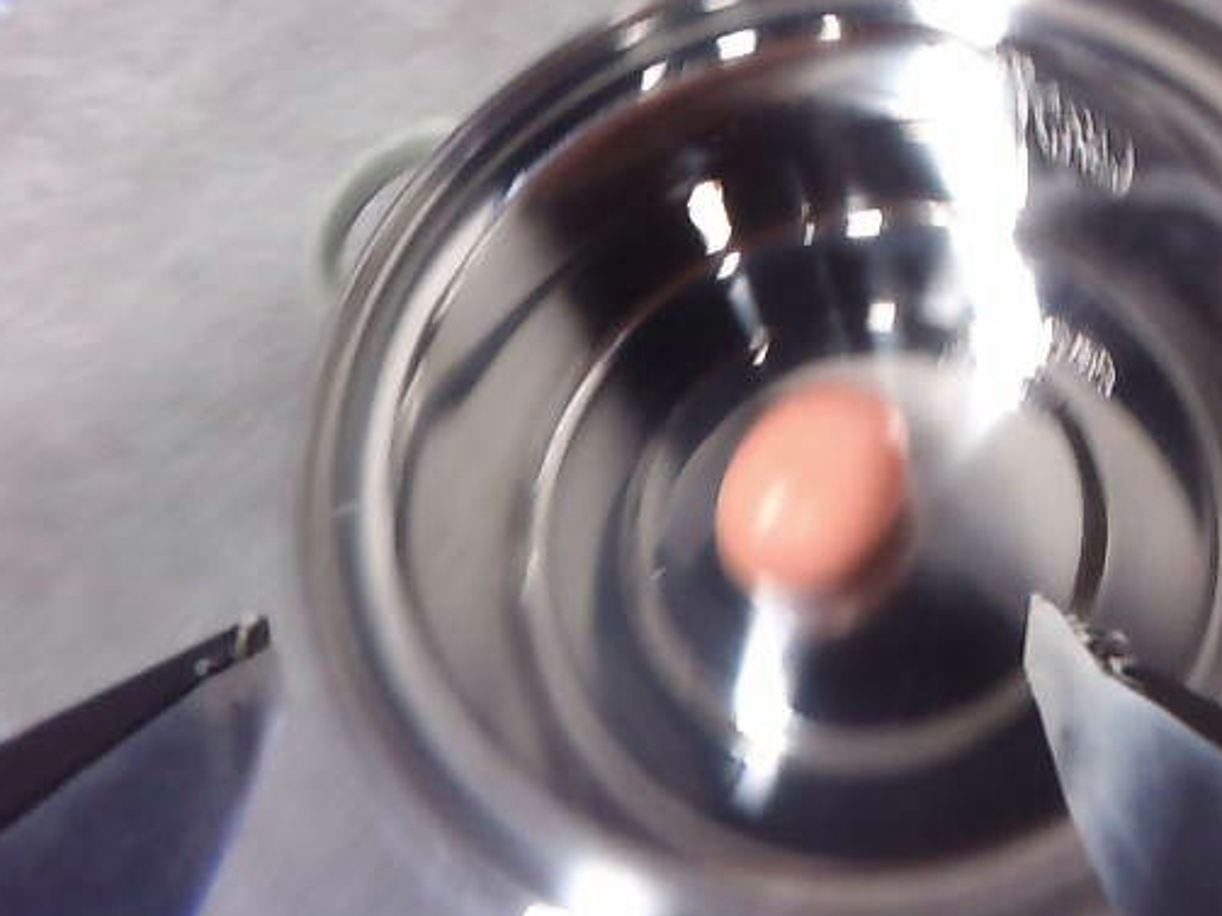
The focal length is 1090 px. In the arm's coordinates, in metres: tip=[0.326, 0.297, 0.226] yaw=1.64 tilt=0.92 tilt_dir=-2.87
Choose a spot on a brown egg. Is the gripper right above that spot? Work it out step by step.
Brown egg: at (817, 487)
Spot straight below the gripper: (843, 885)
Gap right in the image ~ 0.009 m (measured in the arm's xy plane; from this camera angle, the point appears left of the landing spot)
Gap up in the image ~ 0.078 m
Image right, in the arm's axes = (cos(yaw), sin(yaw)) = (cos(1.64), sin(1.64)) = (-0.069, 0.998)
Image up, in the arm's axes = (-sin(yaw), cos(yaw)) = (-0.998, -0.069)
Move = gap right * image right + gap up * image up = 0.009 * (-0.069, 0.998) + 0.078 * (-0.998, -0.069) = (-0.078, 0.004) m
New position = tip + move = (0.326, 0.297) + (-0.078, 0.004) = (0.248, 0.301) m
Length of the move = sqrt((-0.078)**2 + 0.004**2) = 0.078 m
Lined up (within 0.02 m)? 0.078 >= 0.02, so no
